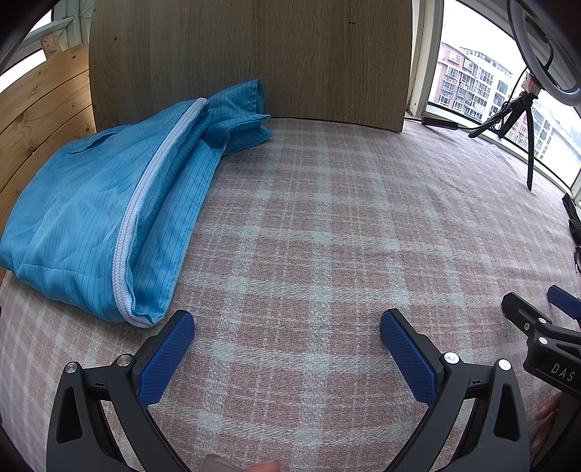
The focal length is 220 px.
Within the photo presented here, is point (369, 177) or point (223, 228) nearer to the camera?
point (223, 228)

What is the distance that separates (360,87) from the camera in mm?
225

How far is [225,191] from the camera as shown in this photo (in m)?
0.18

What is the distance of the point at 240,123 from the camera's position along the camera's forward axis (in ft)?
0.57

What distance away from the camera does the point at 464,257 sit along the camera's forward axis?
135 millimetres

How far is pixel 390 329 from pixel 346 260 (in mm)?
53

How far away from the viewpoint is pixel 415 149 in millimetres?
232

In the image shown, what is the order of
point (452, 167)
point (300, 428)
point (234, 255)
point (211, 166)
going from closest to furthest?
point (300, 428)
point (234, 255)
point (211, 166)
point (452, 167)

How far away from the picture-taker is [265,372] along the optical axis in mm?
98

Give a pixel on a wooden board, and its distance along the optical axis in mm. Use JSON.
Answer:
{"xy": [254, 58], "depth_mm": 212}

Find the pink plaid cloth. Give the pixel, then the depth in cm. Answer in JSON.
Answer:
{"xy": [309, 218], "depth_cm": 15.7}

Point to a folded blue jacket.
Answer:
[91, 218]

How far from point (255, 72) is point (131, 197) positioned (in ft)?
0.78

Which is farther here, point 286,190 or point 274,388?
point 286,190

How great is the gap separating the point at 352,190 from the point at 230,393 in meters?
0.17

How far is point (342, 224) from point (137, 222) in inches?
5.11

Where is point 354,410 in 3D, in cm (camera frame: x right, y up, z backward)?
(3.3, -8.0, -8.4)

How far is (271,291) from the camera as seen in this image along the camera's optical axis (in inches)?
4.89

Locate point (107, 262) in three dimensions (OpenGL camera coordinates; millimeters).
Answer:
(-97, -8, -92)

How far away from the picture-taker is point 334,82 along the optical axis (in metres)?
0.23
